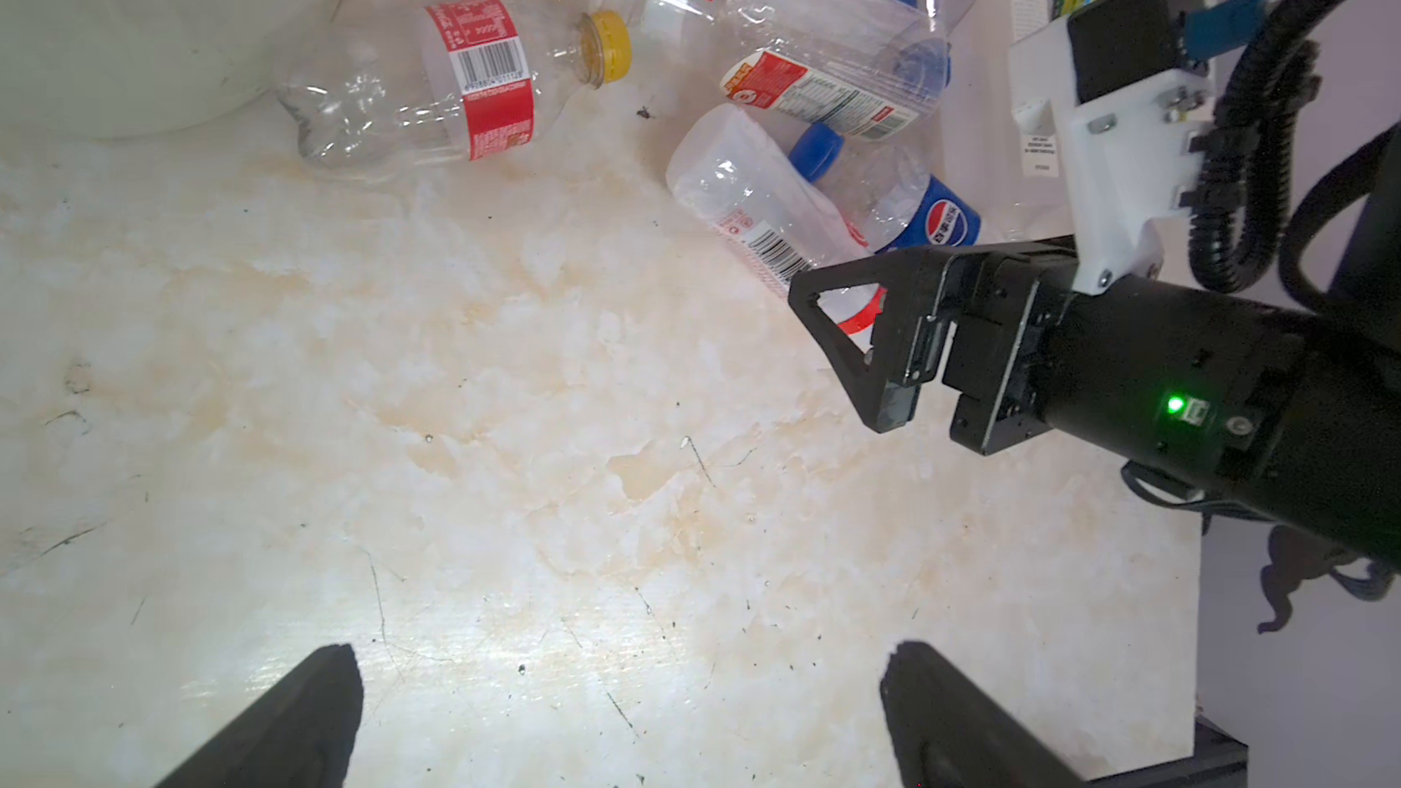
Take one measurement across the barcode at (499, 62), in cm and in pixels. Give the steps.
True size: about 2.9 cm
Edges: (457, 74), (523, 56)
Size in pixels = sqrt((523 - 457)^2 + (74 - 56)^2) = 68 px
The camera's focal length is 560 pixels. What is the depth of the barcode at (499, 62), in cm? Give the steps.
Distance from the camera = focal length * true size / size in pixels = 560 * 2.9 / 68 = 23.9 cm
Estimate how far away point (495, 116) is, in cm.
24.6
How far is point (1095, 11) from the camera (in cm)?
18.4
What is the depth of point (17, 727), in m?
0.228
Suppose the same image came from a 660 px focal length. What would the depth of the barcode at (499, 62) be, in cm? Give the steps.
Distance from the camera = focal length * true size / size in pixels = 660 * 2.9 / 68 = 28.1 cm
